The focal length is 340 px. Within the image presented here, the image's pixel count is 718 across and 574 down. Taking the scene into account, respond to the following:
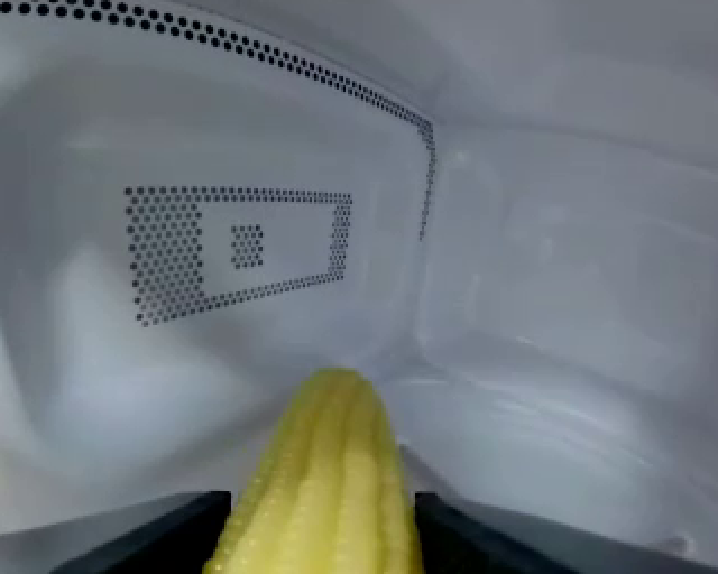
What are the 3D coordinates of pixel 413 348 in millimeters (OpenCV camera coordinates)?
(42, 46, 253)

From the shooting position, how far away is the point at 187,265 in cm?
12.1

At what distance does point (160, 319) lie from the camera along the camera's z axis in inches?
4.56

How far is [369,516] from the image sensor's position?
0.077m

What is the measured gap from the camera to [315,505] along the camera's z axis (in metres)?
0.075

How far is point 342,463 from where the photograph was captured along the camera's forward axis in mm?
92

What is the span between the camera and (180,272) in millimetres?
119

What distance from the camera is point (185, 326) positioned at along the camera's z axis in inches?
4.91

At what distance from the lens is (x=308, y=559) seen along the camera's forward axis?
2.44 inches

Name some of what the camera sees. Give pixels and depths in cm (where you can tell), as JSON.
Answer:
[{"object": "microwave", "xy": [162, 200]}, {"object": "corn", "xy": [315, 539], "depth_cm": 6.7}]
